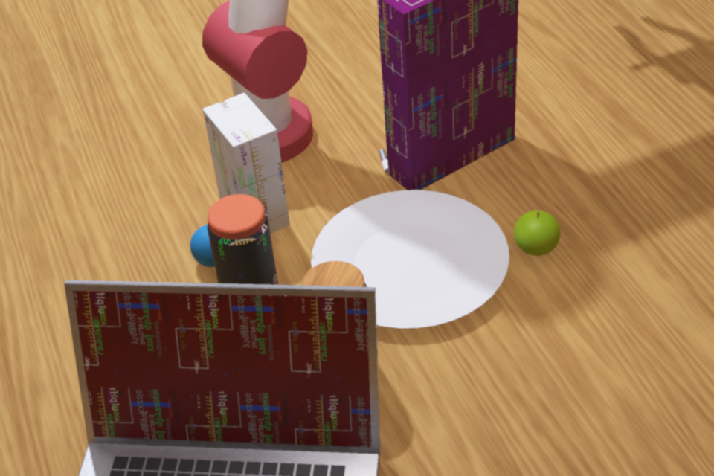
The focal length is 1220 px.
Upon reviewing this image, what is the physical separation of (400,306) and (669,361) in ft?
1.089

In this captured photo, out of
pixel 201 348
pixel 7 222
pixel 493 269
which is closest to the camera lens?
pixel 201 348

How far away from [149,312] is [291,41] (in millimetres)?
506

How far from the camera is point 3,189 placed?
1.757 m

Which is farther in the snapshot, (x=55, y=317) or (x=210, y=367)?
(x=55, y=317)

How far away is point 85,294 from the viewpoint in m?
1.311

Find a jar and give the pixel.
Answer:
(241, 241)

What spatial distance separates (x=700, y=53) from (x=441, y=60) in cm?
52.9

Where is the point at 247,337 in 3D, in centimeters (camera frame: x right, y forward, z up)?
(-11.8, 131.0, -10.7)

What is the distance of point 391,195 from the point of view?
1.663 m

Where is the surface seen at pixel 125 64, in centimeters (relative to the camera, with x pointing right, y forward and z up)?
(-37.5, 196.8, 28.1)

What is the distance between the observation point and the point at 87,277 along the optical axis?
1.612 m

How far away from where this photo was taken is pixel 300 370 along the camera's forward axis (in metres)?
1.320

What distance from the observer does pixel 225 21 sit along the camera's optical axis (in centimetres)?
166.7

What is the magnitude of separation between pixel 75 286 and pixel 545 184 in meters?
0.691

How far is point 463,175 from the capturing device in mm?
1711

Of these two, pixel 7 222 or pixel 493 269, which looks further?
pixel 7 222

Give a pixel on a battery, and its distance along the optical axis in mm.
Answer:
[384,160], 1731 mm

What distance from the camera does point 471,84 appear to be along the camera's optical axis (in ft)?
5.366
